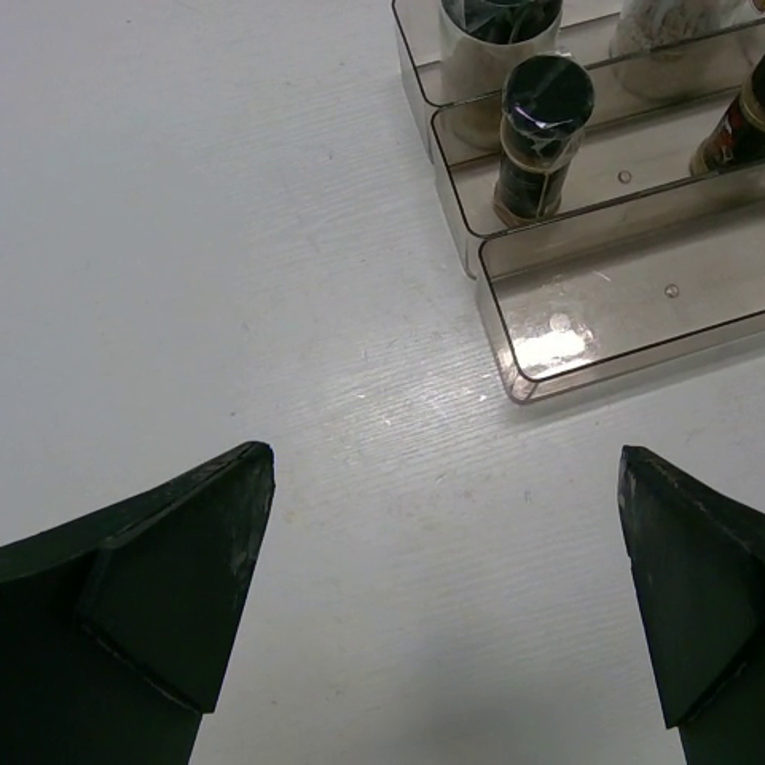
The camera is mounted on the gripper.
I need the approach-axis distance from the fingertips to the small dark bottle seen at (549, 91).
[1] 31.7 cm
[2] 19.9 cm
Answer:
2
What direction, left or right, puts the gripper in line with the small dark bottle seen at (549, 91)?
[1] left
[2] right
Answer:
2
